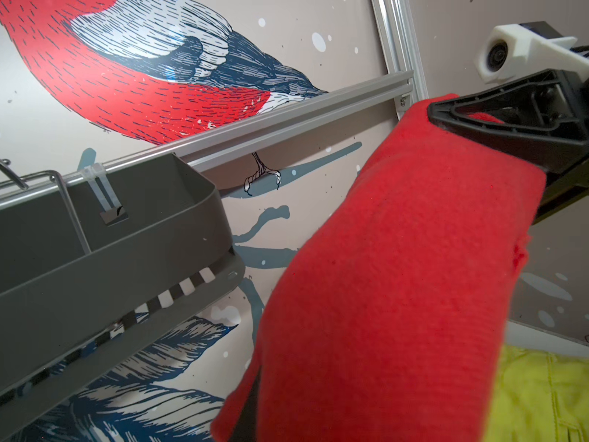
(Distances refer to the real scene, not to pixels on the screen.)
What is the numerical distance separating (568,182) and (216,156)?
0.866 ft

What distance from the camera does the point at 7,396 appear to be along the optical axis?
114 mm

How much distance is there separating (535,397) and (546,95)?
24.5 cm

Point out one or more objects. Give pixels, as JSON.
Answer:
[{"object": "red cloth", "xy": [385, 287]}]

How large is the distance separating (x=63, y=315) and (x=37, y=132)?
218 millimetres

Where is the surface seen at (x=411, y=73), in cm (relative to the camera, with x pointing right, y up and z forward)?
(18.8, 22.3, 39.3)

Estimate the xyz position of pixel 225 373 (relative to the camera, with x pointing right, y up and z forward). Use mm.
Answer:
(-92, -190, 335)

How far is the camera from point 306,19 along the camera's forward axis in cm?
35.7

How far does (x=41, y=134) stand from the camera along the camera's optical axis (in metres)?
0.23

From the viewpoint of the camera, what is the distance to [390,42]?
40.3 centimetres

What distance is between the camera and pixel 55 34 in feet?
0.76

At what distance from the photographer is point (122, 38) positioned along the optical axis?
25.6cm

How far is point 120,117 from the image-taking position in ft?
0.86

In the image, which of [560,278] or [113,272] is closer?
[113,272]

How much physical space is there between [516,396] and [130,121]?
1.509 ft

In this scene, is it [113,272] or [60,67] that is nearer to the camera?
[113,272]

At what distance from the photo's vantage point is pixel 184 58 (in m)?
0.29
